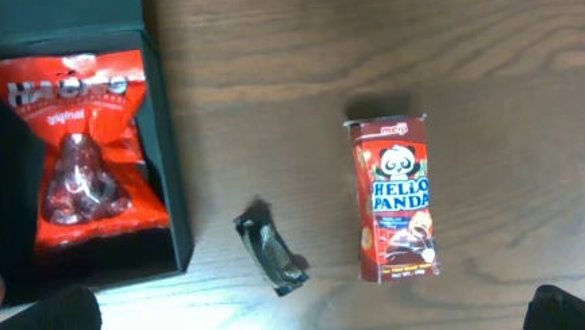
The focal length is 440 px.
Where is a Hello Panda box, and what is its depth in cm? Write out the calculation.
Position in the image: (388, 138)
Edge pixels: (385, 118), (401, 277)
Apparent span = √((401 − 385)² + (277 − 118)²) = 160 px
True span ≈ 13.9 cm
Depth = focal length × true span ÷ apparent span = 440 × 13.9 ÷ 160 = 38.2 cm
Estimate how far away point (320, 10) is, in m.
0.416
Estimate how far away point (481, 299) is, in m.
0.448
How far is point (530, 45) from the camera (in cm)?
45.6
